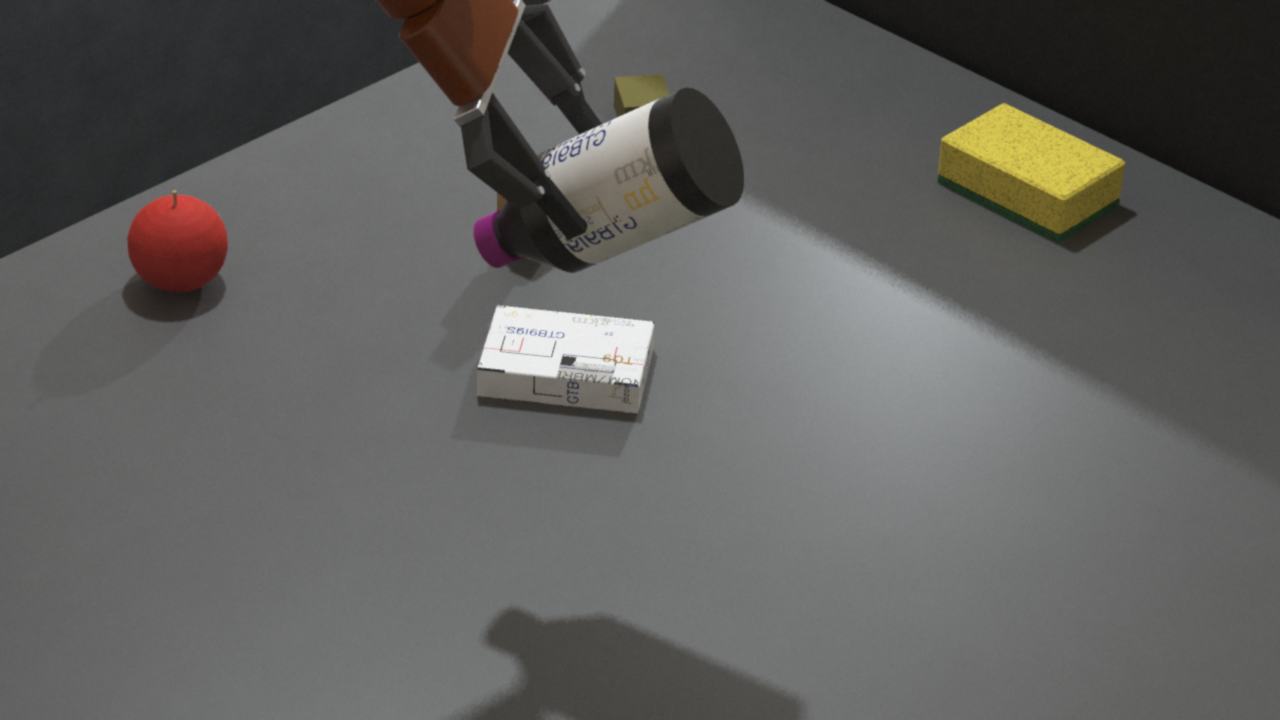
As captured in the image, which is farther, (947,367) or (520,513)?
(947,367)

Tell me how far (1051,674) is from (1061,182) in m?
0.467

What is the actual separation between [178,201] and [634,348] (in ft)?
1.027

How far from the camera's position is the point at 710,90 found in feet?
7.741

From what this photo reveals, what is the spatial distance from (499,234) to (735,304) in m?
0.344

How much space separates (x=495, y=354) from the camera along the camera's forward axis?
6.713 feet

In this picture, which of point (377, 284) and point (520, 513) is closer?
point (520, 513)

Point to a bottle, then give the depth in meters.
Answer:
(625, 185), 1.760 meters

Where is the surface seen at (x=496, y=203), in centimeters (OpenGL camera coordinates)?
(-9.8, 10.7, -222.8)

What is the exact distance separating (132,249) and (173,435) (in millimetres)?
160

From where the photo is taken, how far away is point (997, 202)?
2.233m

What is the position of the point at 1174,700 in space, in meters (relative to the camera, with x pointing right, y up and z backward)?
(0.299, -0.191, -1.832)

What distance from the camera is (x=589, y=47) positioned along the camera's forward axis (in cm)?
240.4

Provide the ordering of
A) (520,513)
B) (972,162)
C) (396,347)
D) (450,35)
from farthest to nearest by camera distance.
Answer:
(972,162) → (396,347) → (520,513) → (450,35)

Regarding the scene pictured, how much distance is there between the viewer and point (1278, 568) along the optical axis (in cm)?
193.1

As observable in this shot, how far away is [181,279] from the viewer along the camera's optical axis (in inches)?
82.72

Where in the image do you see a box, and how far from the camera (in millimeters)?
(566, 359), 2044 millimeters

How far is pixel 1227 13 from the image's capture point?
7.290 ft

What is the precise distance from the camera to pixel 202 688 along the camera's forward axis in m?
1.815
